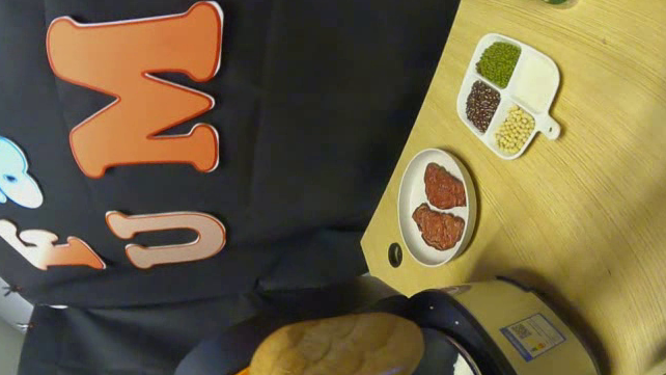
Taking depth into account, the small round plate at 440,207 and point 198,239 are 21.5 inches apart.
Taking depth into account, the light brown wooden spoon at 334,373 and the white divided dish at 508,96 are 16.8 inches apart.
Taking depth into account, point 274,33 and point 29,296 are 42.9 inches apart.
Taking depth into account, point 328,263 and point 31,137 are 31.9 inches apart.
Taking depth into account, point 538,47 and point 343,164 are 18.7 inches apart.
